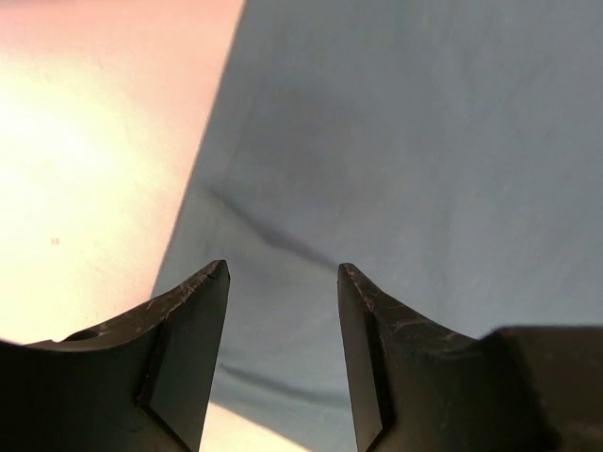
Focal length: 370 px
distance camera the point at (102,76)
23.3 centimeters.
Is the point at (434,119) less than 15 centimeters out from the lens?
No.
how about the point at (60,230), is it farther than 10 centimeters from the camera
Yes.
Let me know the depth of the point at (253,229).
23.9 centimeters.
Along the viewing direction, how far away is the point at (273,306)?
25.1 centimeters.
